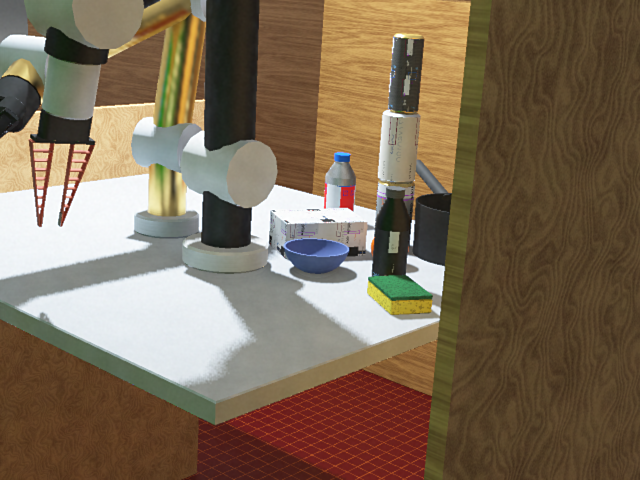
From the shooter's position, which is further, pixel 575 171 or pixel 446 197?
pixel 446 197

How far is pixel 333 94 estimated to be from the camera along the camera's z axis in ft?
10.869

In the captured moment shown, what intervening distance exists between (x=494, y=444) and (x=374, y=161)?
7.558 ft

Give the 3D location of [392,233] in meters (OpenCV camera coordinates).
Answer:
(0.112, -0.010, 1.558)

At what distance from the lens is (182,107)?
1.767m

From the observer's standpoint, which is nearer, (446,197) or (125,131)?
(446,197)

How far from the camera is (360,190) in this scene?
3299 mm

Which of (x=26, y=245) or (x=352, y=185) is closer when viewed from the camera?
(x=26, y=245)

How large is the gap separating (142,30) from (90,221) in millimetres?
399

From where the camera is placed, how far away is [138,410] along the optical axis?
2452 millimetres

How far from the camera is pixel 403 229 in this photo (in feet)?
5.122

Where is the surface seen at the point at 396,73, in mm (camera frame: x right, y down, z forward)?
(131, -286, 1731)

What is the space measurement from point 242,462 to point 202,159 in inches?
53.11

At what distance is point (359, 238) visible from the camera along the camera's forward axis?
174.6 centimetres

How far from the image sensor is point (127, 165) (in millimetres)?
2263

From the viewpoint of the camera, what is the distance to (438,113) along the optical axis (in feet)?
9.995

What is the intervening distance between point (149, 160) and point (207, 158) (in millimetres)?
229
